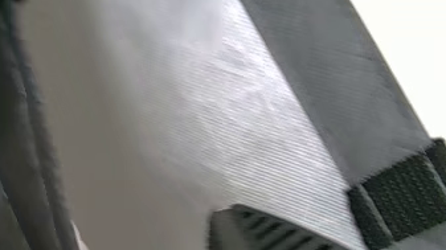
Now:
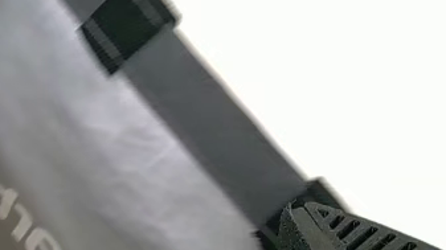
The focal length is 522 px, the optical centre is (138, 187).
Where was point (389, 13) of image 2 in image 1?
out of view
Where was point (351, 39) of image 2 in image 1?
out of view
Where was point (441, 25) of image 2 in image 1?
out of view
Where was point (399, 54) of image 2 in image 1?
out of view
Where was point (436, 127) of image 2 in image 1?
out of view
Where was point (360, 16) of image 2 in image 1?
out of view
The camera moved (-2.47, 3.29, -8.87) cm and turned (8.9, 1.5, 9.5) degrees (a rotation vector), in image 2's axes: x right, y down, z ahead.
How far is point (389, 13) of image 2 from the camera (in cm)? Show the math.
In image 1: out of view, so can't triangulate
Estimated depth ≈ 54.7 cm
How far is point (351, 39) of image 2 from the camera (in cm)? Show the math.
In image 1: out of view, so can't triangulate
Estimated depth ≈ 58.6 cm
